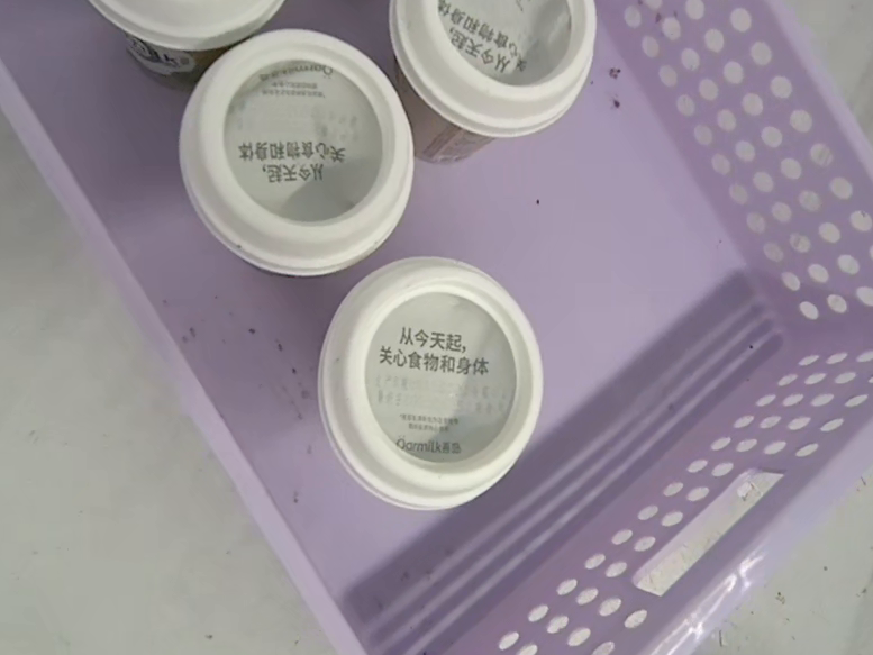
> width check, the yogurt lid located at 296,133 vs 0.043 metres: is it wider
Write 1 for yes and 0 for no.
1
> Pick the farther one: the basket located at 700,239 or the yogurt lid located at 296,133. Answer in a sentence.
That would be the basket.
